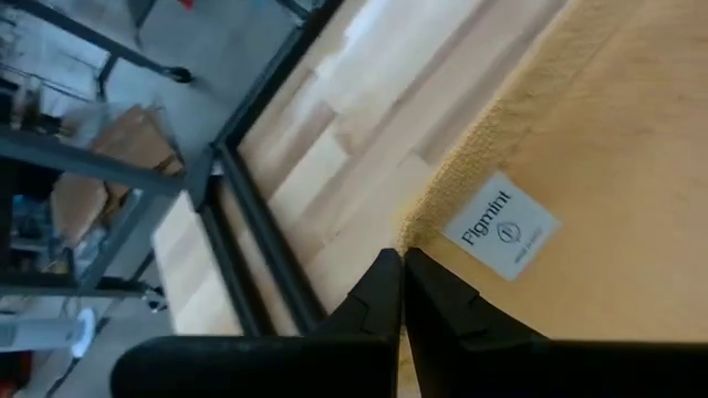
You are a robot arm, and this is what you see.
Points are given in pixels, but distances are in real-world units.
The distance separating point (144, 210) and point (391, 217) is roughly 1.33 meters.
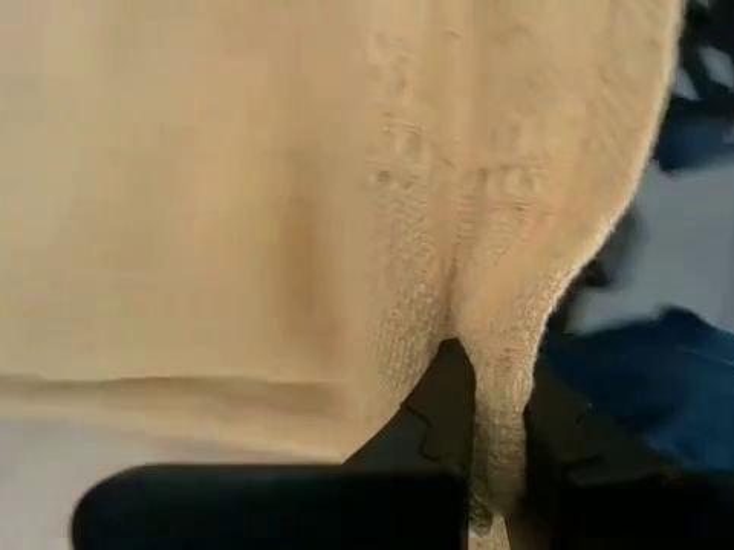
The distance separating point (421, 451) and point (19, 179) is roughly 0.15 meters.
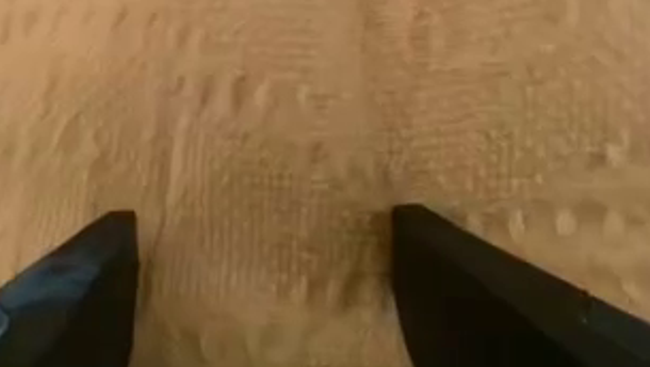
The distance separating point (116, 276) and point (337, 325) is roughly 0.04 meters.
